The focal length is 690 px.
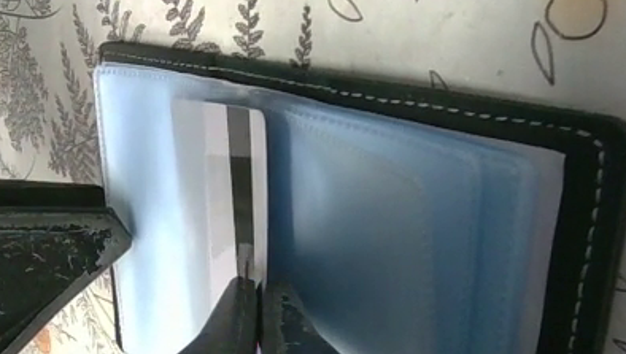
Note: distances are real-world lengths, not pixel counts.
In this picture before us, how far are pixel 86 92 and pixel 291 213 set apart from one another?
111mm

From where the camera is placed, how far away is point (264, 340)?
0.355ft

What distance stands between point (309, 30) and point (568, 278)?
72mm

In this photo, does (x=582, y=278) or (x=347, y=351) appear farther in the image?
(x=347, y=351)

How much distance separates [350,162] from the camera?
132mm

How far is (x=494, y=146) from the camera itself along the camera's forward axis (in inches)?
4.29

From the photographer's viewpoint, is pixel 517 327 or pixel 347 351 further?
pixel 347 351

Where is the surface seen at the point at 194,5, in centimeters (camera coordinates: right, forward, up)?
(-3.0, 17.1, 4.2)

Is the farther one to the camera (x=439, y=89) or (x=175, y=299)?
(x=175, y=299)

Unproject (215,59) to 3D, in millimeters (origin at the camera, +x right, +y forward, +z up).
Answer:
(-24, 169, 29)

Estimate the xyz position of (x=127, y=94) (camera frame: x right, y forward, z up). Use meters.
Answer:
(-0.052, 0.191, 0.023)

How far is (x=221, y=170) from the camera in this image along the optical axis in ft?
0.532

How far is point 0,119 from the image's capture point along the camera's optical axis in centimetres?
29.3

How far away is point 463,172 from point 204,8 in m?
0.086

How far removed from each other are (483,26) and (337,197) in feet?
0.140

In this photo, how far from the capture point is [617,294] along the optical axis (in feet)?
0.348

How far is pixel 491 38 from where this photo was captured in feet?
0.373

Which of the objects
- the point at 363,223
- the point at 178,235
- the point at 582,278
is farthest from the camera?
the point at 178,235

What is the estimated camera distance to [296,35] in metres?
0.147

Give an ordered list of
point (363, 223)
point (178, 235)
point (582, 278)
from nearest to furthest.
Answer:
point (582, 278)
point (363, 223)
point (178, 235)

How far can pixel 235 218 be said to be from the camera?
6.37 inches

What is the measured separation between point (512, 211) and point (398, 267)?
2.8 centimetres

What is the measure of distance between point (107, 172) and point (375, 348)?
110mm
